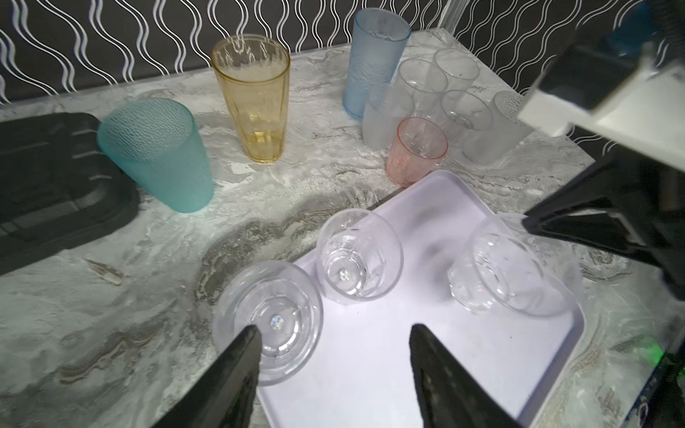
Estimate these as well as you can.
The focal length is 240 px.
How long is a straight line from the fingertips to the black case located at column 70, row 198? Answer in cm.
It's 29.6 centimetres.
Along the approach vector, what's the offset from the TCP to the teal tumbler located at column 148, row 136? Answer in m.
0.205 metres.
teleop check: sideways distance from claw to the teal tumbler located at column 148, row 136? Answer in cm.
20.9 centimetres left.
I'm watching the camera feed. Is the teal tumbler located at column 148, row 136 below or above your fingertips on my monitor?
The teal tumbler located at column 148, row 136 appears above the fingertips in the frame.
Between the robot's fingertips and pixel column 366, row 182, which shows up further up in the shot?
Pixel column 366, row 182 is further up in the shot.
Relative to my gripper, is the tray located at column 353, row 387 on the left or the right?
It's right for the tray located at column 353, row 387.
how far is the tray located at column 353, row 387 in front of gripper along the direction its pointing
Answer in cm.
The tray located at column 353, row 387: 7.8 centimetres.
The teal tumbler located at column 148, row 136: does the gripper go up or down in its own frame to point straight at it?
Move the gripper up.
